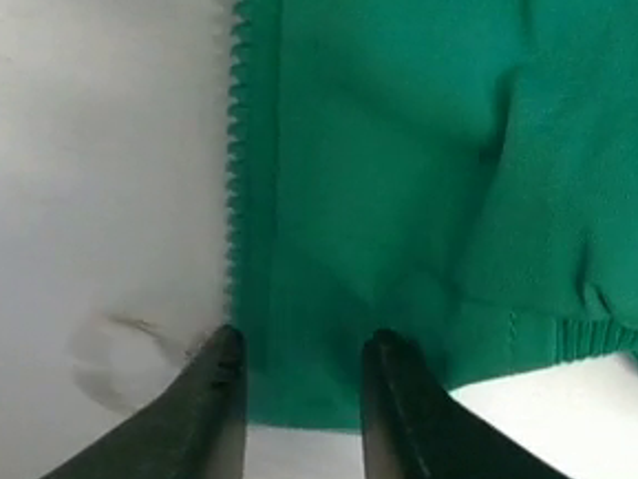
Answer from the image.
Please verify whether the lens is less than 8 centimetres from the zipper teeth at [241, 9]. No
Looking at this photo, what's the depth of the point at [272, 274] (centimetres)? 15.0
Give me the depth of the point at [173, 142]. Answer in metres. 0.149
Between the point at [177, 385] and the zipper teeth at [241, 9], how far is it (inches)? 2.2
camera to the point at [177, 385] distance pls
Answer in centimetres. 11.5
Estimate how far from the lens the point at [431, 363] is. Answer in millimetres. 148
